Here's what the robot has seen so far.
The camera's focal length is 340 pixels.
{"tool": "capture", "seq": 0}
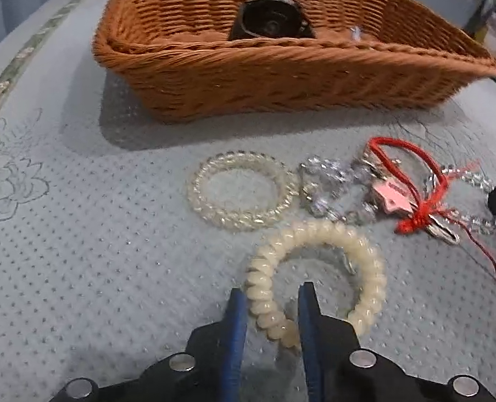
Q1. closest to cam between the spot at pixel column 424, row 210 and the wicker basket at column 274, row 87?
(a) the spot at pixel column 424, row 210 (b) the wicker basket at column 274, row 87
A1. a

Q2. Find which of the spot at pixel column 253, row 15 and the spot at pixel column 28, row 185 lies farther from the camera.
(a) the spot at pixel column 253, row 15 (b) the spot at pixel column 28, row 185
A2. a

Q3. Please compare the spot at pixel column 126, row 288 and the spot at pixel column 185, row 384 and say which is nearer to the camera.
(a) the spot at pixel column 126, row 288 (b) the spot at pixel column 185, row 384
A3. b

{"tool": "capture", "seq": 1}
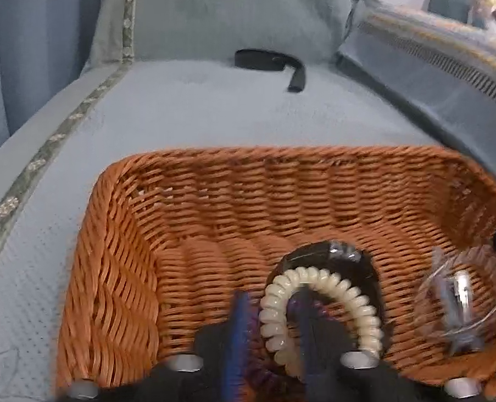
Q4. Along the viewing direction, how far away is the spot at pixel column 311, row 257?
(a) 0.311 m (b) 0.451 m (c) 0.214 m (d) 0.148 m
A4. d

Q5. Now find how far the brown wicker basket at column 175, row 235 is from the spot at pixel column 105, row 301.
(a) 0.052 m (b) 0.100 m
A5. b

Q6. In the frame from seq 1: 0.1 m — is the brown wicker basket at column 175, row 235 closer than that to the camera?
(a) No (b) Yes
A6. a

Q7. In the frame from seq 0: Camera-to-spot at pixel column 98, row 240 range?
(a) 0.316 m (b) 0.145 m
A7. b

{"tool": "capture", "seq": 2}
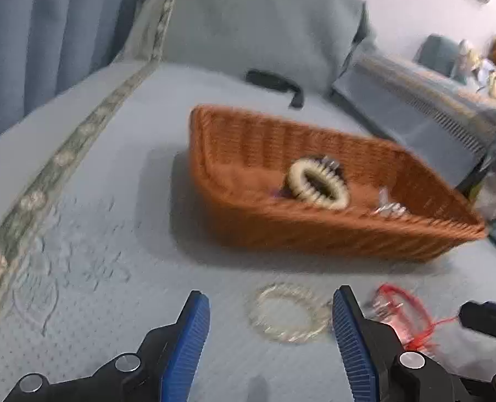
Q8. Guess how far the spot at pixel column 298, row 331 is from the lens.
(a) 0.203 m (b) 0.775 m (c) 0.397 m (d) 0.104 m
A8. a

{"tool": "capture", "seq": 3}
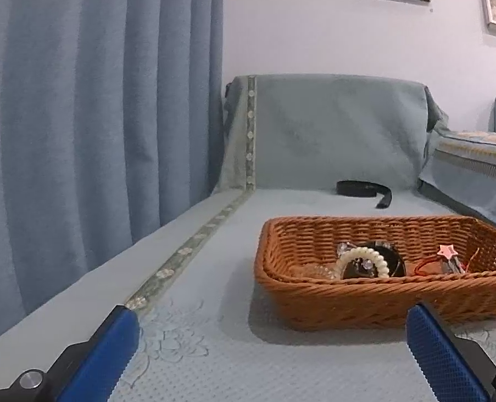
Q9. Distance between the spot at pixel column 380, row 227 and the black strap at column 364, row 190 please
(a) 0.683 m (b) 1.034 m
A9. a

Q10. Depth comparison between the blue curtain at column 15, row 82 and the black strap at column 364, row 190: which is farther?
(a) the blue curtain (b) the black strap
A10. b

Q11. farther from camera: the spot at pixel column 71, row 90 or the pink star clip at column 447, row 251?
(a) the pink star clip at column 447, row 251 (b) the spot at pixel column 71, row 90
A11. b

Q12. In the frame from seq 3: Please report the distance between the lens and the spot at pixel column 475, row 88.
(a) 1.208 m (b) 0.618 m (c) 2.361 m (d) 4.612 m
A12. a

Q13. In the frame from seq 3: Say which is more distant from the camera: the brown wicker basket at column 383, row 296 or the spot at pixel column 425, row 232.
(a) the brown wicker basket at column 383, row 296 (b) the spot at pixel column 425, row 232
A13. b

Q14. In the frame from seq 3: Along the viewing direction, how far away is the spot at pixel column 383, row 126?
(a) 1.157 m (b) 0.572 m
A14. a

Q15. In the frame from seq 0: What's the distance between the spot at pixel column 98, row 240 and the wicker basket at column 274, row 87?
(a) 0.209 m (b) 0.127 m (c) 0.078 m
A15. b

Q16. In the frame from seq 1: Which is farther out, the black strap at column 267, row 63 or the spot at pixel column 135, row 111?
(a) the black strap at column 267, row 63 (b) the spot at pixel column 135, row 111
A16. a

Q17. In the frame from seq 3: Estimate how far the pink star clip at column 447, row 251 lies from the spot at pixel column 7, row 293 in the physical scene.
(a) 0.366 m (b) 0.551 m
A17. b

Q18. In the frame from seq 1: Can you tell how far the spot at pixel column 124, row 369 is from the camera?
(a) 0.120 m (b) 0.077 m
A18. a

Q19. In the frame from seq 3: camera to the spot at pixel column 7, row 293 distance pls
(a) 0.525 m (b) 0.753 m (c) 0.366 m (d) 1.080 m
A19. c

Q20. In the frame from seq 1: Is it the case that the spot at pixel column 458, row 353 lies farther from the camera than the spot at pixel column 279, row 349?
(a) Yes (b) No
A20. a

